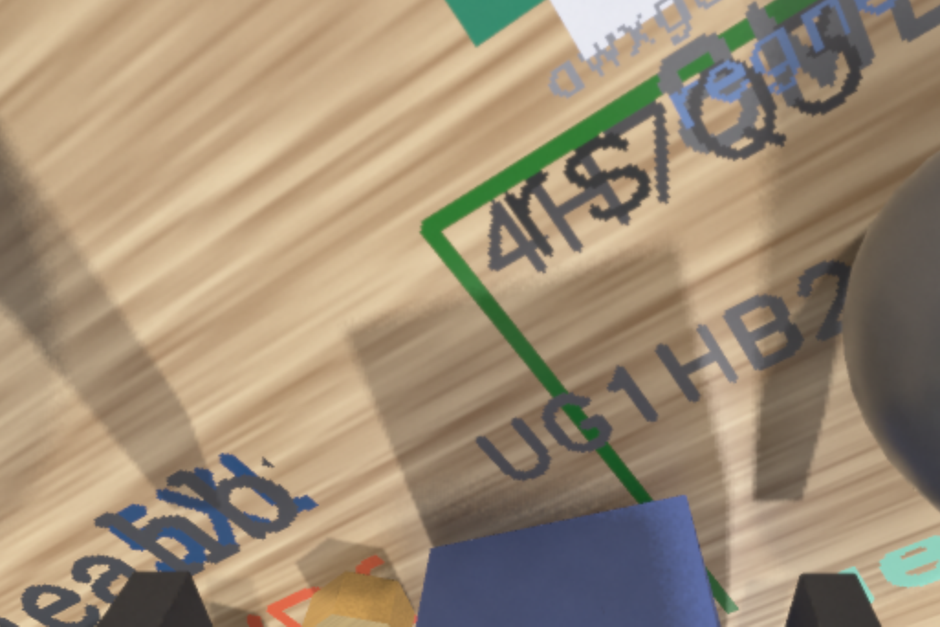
The left/right displacement of the nut relative to the tool tip is 29 mm left.
The distance between the lens and the nut is 134 mm.
The end effector points straight at the point at (488, 374) after shifting 2 mm left and 38 mm up.
Compared with the jaws, the point at (404, 72) is off to the left.
The forward offset of the point at (488, 374) from the gripper's fingertips along the approach axis is 20 mm.
Seen from the camera, the point at (404, 72) lies at a depth of 90 mm.
Seen from the wrist camera, the point at (404, 72) sits off the gripper axis vertically, at 88 mm up.
